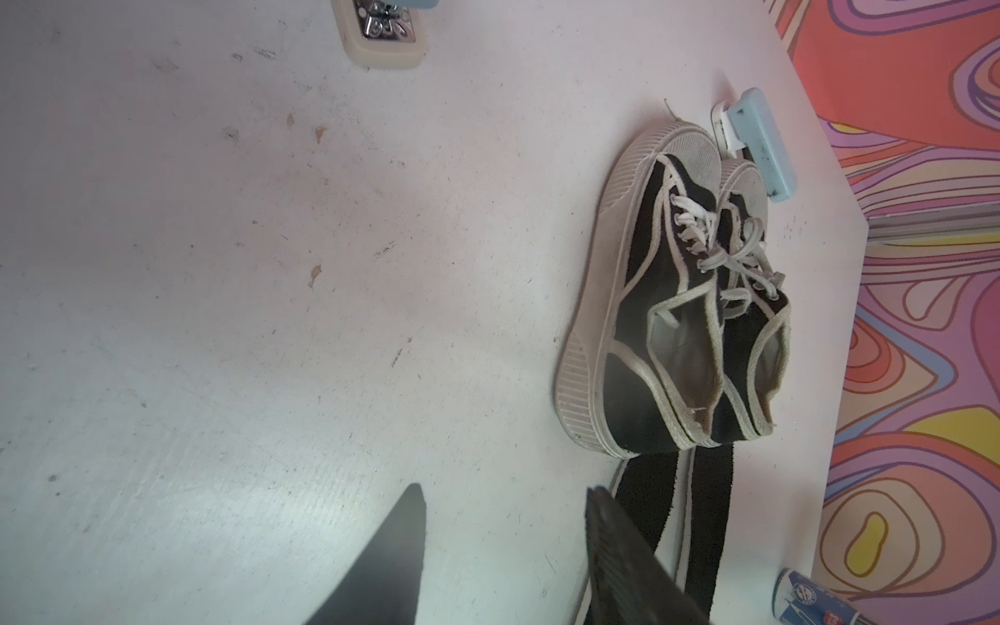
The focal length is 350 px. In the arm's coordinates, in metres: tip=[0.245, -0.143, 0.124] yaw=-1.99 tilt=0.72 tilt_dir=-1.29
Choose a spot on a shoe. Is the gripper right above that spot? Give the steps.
Shoe: pixel (640, 363)
Spot straight below the gripper: (385, 404)
Offset right in the image ≈ 0.134 m
Offset up in the image ≈ 0.016 m
Image right, in the arm's axes = (cos(yaw), sin(yaw)) = (cos(-1.99), sin(-1.99)) = (-0.407, -0.913)
Image up, in the arm's axes = (-sin(yaw), cos(yaw)) = (0.913, -0.407)
Move = offset right * image right + offset up * image up = 0.134 * (-0.407, -0.913) + 0.016 * (0.913, -0.407) = (-0.040, -0.129) m
Target = tip + move = (0.245, -0.143) + (-0.040, -0.129) = (0.205, -0.272) m
Length of the move = sqrt((-0.040)^2 + (-0.129)^2) = 0.135 m
Lined up (within 0.02 m)? 0.135 >= 0.02, so no
